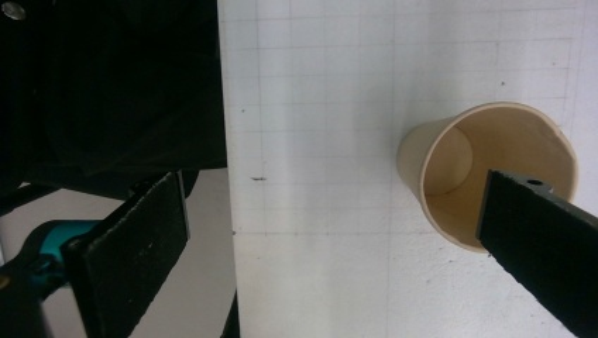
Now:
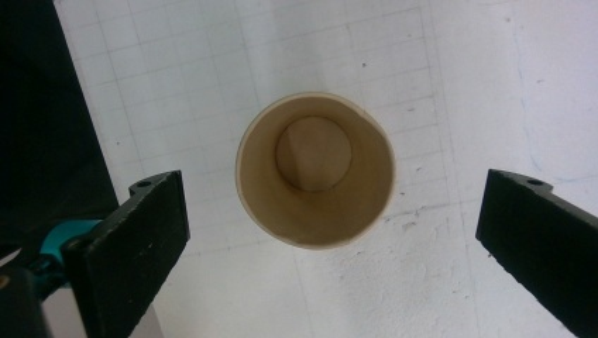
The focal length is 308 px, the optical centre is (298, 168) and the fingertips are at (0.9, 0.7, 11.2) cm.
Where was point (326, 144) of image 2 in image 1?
[449, 152]
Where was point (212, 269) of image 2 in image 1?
[305, 251]
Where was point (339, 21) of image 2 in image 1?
[490, 37]
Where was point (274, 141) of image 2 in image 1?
[400, 141]
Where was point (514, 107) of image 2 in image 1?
out of view
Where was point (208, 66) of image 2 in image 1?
[352, 54]
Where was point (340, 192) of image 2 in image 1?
[454, 199]
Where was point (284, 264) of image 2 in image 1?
[376, 258]
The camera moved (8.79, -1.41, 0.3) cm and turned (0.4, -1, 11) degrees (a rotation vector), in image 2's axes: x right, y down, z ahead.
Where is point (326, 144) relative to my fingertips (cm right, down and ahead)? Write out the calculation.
In image 1: (449, 152)
Lens distortion: small
Without the rotation = (449, 152) rotated by (-0.4, 1, -11) degrees = (450, 125)
Shift in x = 450 - 326 = 124 px
Pixels from centre = 450 - 298 = 152 px
Depth = (focal length * move right - pixels from centre * move ahead) / shift = (308 * 8.79 - 152 * 0.3) / 124 = (2707.32 - 45.6) / 124 = 2661.72 / 124 = 21.5 cm
Right of the camera = (x - centre x) * depth / focal length = (326 - 298) * 21.5 / 308 = 2.0 cm
Down from the camera = (y - centre y) * depth / focal length = (144 - 168) * 21.5 / 308 = -1.7 cm
Offset = (right, down, depth) - fingertips = (2.0, -1.7, 21.5) - (0.9, 0.7, 11.2) = (1.1, -2.4, 10.3) cm
Between the fingers? no
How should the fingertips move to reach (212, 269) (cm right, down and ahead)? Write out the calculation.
In image 1: (305, 251)
Lens distortion: small
Without the rotation = (305, 251) rotated by (-0.4, 1, -11) degrees = (326, 250)
Shift in x = 326 - 212 = 114 px
Pixels from centre = 326 - 298 = 28 px
Depth = (focal length * move right - pixels from centre * move ahead) / shift = (308 * 8.79 - 28 * 0.3) / 114 = (2707.32 - 8.4) / 114 = 2698.92 / 114 = 23.7 cm
Right of the camera ≈ -6.7 cm
Down from the camera ≈ 7.9 cm
Offset = (right, down, depth) - fingertips = (-6.7, 7.9, 23.7) - (0.9, 0.7, 11.2) = (-7.6, 7.2, 12.5) cm
Between the fingers? no
